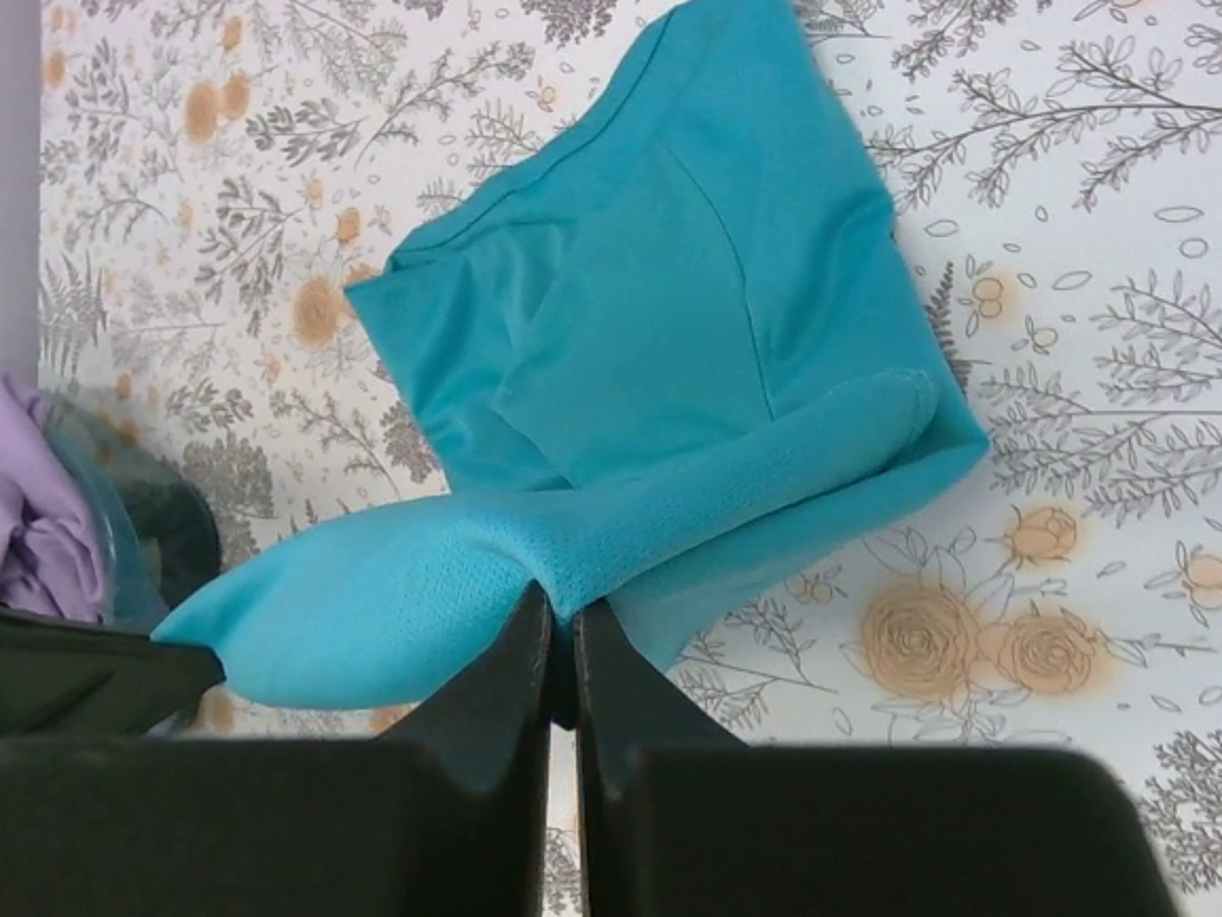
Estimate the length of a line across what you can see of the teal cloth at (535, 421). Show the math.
Physical size ≈ 29.1 cm
Opposite edges: (189, 638), (887, 202)
Size in pixels = sqrt((887 - 189)^2 + (638 - 202)^2) = 823 px
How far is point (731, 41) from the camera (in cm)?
32.0
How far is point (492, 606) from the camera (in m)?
0.160
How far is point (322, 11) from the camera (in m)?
0.465
